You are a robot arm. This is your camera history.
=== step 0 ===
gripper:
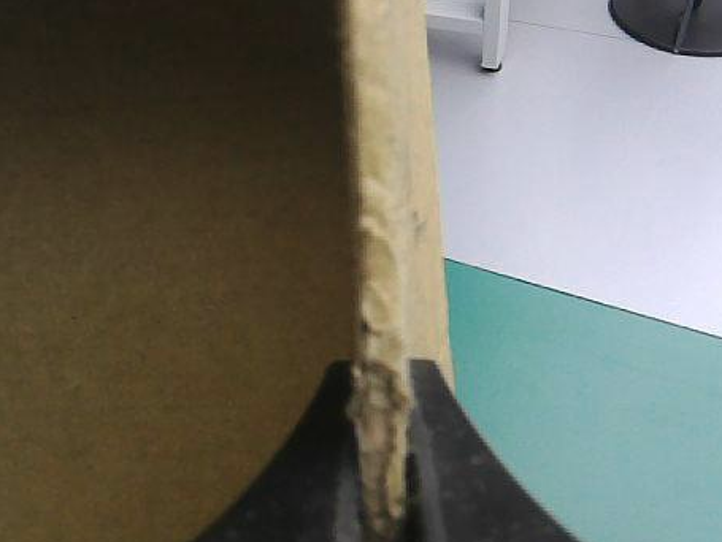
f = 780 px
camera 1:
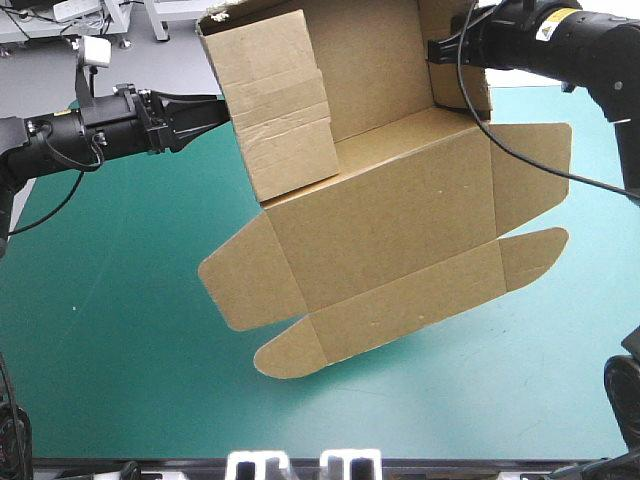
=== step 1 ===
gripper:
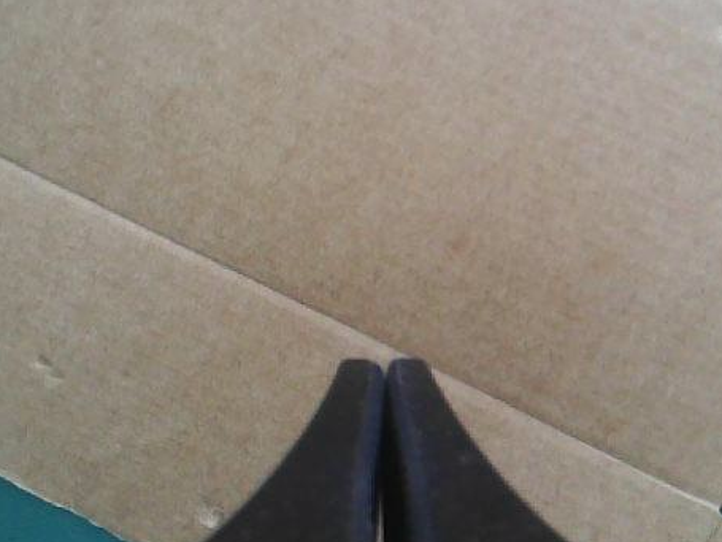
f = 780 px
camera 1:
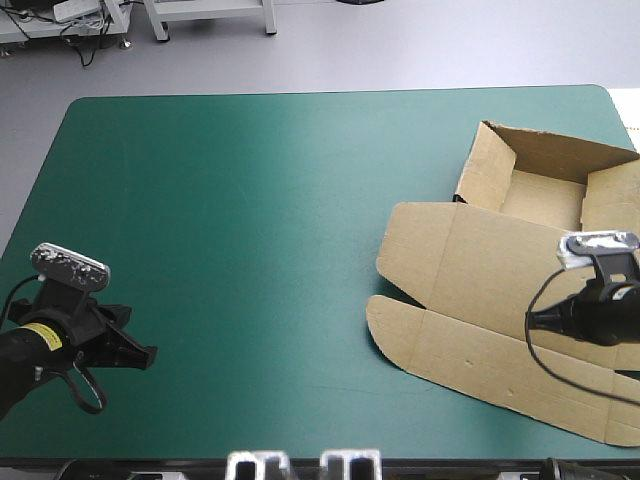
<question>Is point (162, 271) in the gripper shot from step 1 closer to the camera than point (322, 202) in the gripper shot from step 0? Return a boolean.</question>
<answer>false</answer>
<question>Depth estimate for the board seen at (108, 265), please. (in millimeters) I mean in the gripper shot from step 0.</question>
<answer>roughly 215 millimeters</answer>
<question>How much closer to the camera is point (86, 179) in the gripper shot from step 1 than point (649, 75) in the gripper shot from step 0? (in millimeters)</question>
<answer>1958 millimeters</answer>
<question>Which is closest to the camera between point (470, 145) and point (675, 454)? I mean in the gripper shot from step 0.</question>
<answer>point (675, 454)</answer>
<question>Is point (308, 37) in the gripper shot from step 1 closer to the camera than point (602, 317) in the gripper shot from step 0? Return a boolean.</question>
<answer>true</answer>
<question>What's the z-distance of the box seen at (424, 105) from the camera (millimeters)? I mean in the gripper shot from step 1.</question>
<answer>roughly 212 millimeters</answer>
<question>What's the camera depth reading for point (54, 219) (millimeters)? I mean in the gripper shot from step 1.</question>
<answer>roughly 255 millimeters</answer>
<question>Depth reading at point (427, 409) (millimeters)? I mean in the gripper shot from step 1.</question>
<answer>roughly 102 millimeters</answer>
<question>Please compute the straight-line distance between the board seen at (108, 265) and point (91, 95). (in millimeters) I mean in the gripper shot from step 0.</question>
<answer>roughly 46 millimeters</answer>
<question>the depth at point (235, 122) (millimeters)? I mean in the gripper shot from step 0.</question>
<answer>roughly 205 millimeters</answer>
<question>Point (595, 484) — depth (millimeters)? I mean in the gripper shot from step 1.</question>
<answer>roughly 243 millimeters</answer>
